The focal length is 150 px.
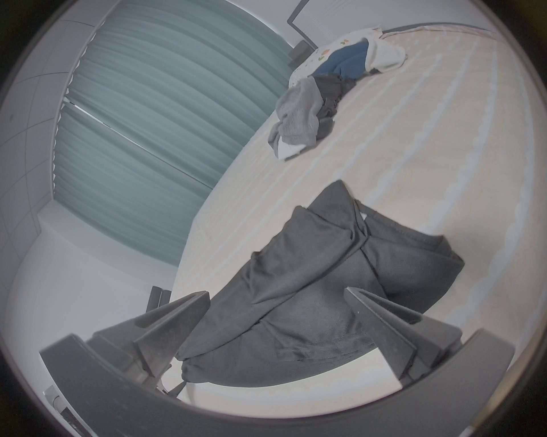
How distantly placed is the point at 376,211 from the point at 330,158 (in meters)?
0.149

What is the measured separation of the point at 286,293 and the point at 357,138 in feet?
0.928

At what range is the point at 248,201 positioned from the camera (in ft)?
1.538

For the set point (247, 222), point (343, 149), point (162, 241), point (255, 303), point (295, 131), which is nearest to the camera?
point (255, 303)

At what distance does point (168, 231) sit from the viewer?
69.41 inches

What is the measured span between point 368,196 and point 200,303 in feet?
0.686

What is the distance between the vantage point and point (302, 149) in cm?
32.5

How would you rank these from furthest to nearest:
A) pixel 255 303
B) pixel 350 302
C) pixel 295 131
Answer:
1. pixel 295 131
2. pixel 255 303
3. pixel 350 302

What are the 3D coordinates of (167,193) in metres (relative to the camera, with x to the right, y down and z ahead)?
(-1.204, -0.292, 1.451)

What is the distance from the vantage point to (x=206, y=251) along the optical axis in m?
0.598

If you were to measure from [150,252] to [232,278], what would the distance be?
2.440m

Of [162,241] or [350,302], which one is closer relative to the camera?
[350,302]

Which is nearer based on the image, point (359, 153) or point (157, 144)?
point (359, 153)

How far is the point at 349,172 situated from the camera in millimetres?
210

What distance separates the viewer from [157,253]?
6.296ft

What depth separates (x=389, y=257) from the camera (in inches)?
4.57

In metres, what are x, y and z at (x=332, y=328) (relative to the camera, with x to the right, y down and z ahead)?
(0.060, 0.112, 0.122)

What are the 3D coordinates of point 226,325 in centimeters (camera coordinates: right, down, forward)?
(-8.7, 19.7, 22.7)

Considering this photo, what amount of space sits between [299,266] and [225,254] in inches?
11.80

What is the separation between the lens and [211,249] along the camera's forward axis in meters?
0.548

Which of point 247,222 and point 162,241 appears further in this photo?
point 162,241

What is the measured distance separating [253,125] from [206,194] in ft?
2.994

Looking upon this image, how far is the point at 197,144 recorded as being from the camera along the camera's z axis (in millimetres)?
1246
